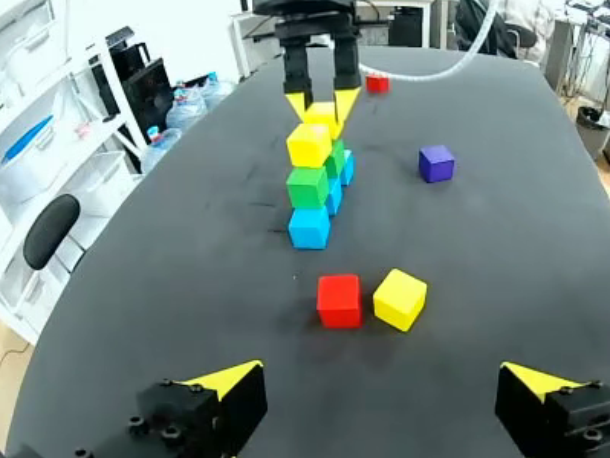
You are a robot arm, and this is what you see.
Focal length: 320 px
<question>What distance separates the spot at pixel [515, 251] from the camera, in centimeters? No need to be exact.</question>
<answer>26 centimeters.</answer>
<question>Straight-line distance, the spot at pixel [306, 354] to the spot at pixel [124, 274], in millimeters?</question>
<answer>257 millimeters.</answer>
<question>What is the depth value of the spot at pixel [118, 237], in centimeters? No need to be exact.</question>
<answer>41 centimeters.</answer>
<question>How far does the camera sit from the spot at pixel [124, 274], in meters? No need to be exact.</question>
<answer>0.35 meters.</answer>
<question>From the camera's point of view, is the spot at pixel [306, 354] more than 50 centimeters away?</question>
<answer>No.</answer>
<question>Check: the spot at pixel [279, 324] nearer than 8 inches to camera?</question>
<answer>No.</answer>
